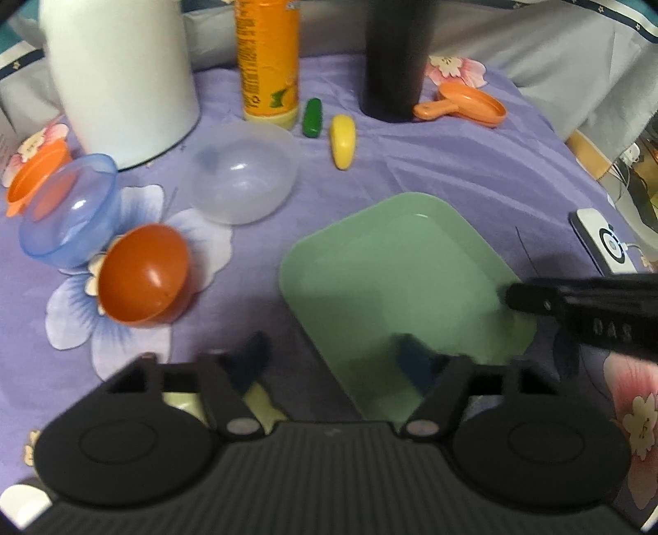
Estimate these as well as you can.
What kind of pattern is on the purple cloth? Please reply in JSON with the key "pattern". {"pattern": "floral"}
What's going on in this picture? A black two-fingered gripper hovers over a purple flowered cloth holding a green tray, several small bowls, orange scoops, a few containers and small green and yellow objects.
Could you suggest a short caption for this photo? A gripper reaches over a purple floral cloth set with bowls, scoops and a green tray.
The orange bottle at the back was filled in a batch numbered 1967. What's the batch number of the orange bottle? The orange bottle's batch number is 1967.
Depth estimate for the green plate seen at (x=395, y=263), please. Use a full sentence. The distance from the camera to the green plate seen at (x=395, y=263) is 8.0 inches.
